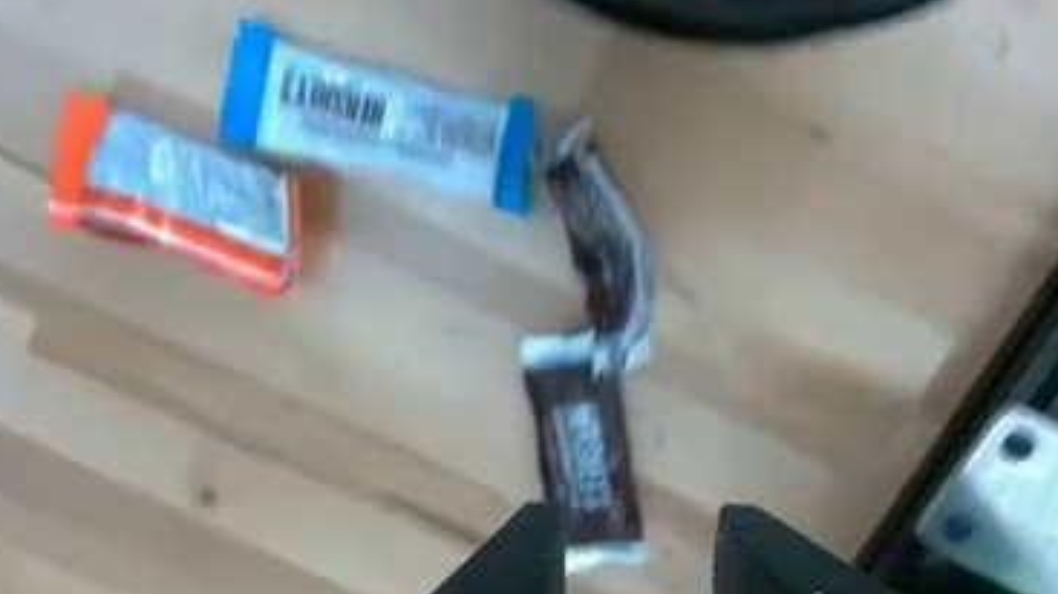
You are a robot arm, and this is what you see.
Which would a vertical shutter slit moving right-to-left across the frame expose first, the orange-red bar seen at x=177, y=180 or the twisted dark wrapper? the twisted dark wrapper
Suppose the robot picks up the blue-and-white bar seen at x=379, y=116, then the twisted dark wrapper. Which way does its hand move between the picks, right or left? right
For an arm entering from the left edge of the camera's view, which of the blue-and-white bar seen at x=379, y=116 or the dark brown bar seen at x=586, y=462 is first in line? the blue-and-white bar
Would the NumPy slice img[:, :img.shape[1] // 2] include the orange-red bar seen at x=177, y=180? yes
